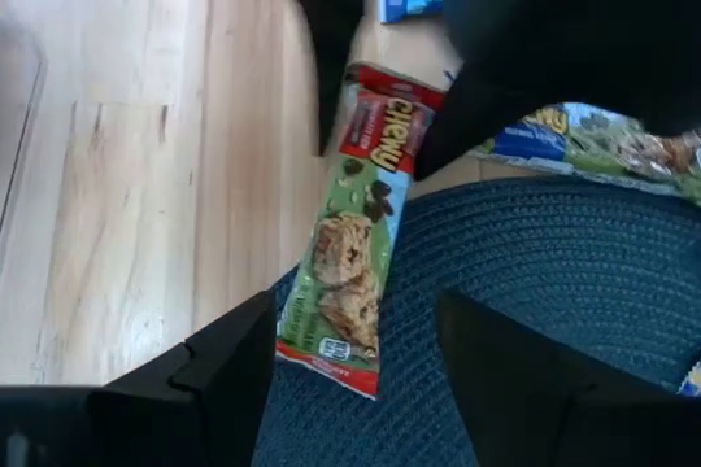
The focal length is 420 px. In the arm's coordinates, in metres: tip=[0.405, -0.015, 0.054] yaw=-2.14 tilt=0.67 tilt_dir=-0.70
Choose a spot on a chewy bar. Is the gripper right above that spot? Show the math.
Chewy bar: pixel (327, 324)
Where the gripper would land: (339, 327)
Gap right in the picture ≈ -0.004 m
Gap up in the picture ≈ 0.000 m
Picture right, in the arm's axes = (cos(yaw), sin(yaw)) = (cos(-2.14), sin(-2.14)) = (-0.539, -0.842)
Picture up, in the arm's axes = (-sin(yaw), cos(yaw)) = (0.842, -0.539)
Move = gap right * picture right + gap up * picture up = -0.004 * (-0.539, -0.842) + 0.000 * (0.842, -0.539) = (0.002, 0.003) m
New position = tip + move = (0.405, -0.015) + (0.002, 0.003) = (0.407, -0.012) m
Length of the move = sqrt(0.002^2 + 0.003^2) = 0.004 m
Lined up (within 0.02 m)? 0.004 < 0.02, so yes
